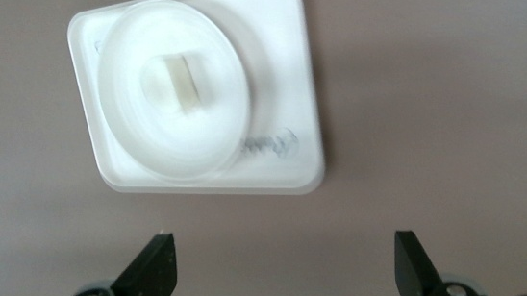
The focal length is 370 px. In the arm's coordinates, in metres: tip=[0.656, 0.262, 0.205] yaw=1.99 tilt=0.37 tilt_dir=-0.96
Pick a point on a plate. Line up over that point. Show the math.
Plate: pixel (124, 38)
Where the gripper would land: (375, 126)
Error right in the image: about -0.289 m
Error up in the image: about 0.087 m
Image right, in the arm's axes = (cos(yaw), sin(yaw)) = (cos(1.99), sin(1.99)) = (-0.407, 0.913)
Image up, in the arm's axes = (-sin(yaw), cos(yaw)) = (-0.913, -0.407)
Move = error right * image right + error up * image up = -0.289 * (-0.407, 0.913) + 0.087 * (-0.913, -0.407) = (0.038, -0.299) m
Goal = tip + move = (0.656, 0.262) + (0.038, -0.299) = (0.694, -0.037) m
Distance to move = sqrt(0.038^2 + (-0.299)^2) = 0.301 m
Lined up before moving (within 0.02 m)? 0.301 >= 0.02, so no
